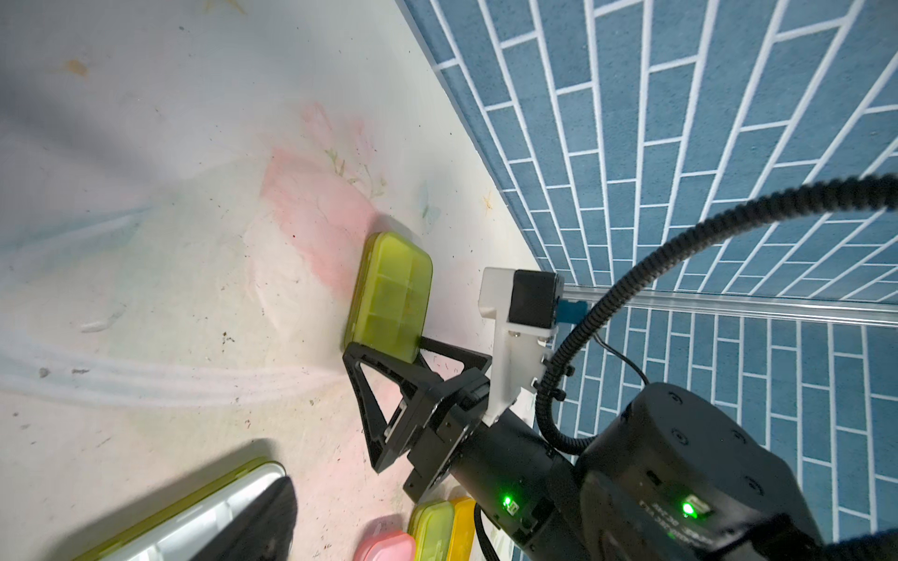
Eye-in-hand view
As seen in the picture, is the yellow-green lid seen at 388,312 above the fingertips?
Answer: Yes.
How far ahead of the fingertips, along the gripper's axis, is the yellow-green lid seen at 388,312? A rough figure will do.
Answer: 16 cm.
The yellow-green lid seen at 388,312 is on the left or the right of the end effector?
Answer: Left.
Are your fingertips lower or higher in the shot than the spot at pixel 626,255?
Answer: Lower.
